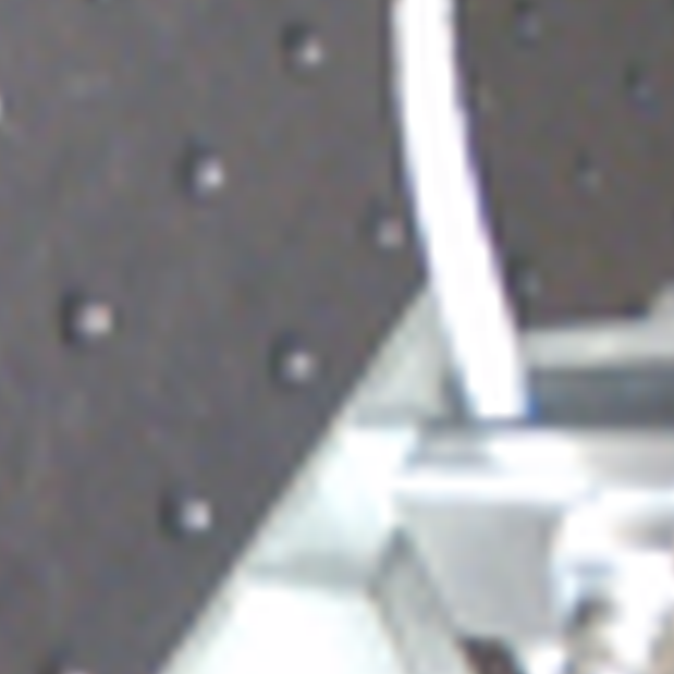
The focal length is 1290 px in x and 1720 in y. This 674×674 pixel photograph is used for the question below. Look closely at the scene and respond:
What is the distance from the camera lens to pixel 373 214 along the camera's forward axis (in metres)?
0.20

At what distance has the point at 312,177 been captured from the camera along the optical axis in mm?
189

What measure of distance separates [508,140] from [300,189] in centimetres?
4.9

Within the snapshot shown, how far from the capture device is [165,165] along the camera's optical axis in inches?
6.71

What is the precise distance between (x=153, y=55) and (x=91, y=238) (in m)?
0.02

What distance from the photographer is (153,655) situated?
6.48 inches

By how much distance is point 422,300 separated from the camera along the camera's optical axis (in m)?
0.20

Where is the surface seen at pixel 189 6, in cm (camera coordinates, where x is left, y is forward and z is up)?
(2.0, 17.5, 3.4)

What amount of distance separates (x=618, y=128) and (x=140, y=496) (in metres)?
0.12

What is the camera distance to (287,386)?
186mm

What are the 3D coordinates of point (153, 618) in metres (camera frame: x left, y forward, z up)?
(0.024, 0.165, -0.028)

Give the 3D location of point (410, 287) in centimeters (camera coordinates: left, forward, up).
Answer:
(-1.1, 20.1, 0.6)

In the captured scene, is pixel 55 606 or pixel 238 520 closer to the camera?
pixel 55 606

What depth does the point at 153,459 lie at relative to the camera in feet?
0.55

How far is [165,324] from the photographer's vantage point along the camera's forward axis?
0.555 ft

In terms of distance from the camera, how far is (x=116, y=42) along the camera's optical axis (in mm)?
166

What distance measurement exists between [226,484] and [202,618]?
14 mm
